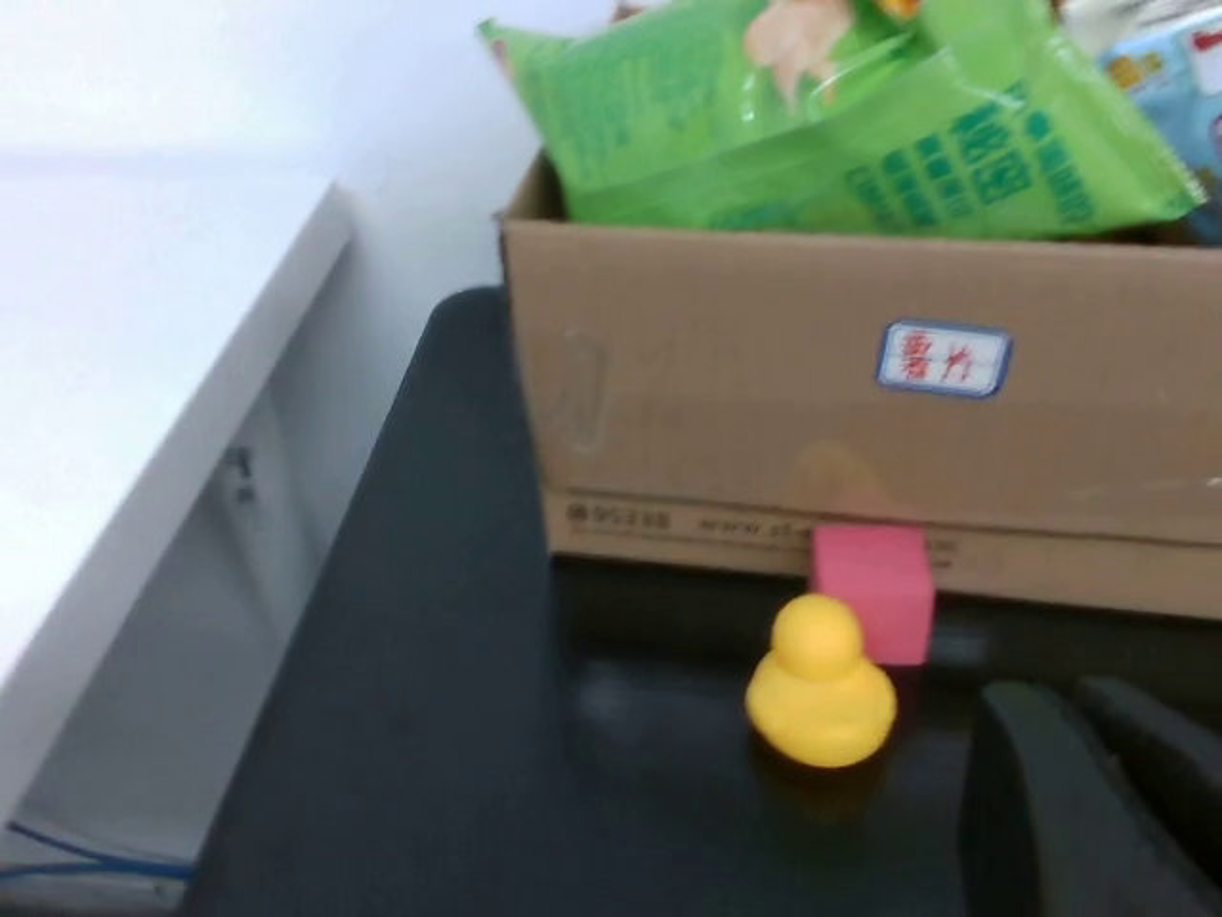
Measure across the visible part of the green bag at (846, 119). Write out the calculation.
Actual size ≈ 18.6 cm
Opposite edges: (533, 119), (1144, 119)
Size in pixels = 1144 - 533 = 611 px
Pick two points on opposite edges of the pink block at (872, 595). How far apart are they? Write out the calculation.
Actual size ≈ 3.4 cm
Opposite edges: (829, 595), (932, 595)
Size in pixels = 932 - 829 = 103 px
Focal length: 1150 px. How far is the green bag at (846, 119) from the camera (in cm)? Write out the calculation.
Depth = focal length · actual size / size in pixels = 1150 · 18.6 / 611 = 35.0 cm
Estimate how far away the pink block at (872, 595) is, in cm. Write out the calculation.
Depth = focal length · actual size / size in pixels = 1150 · 3.4 / 103 = 38.0 cm
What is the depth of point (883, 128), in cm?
32.5
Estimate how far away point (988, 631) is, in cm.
41.7
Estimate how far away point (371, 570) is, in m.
0.458
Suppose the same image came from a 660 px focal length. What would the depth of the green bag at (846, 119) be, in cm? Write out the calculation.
Depth = focal length · actual size / size in pixels = 660 · 18.6 / 611 = 20.1 cm
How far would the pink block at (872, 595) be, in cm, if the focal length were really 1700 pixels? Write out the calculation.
Depth = focal length · actual size / size in pixels = 1700 · 3.4 / 103 = 56.1 cm
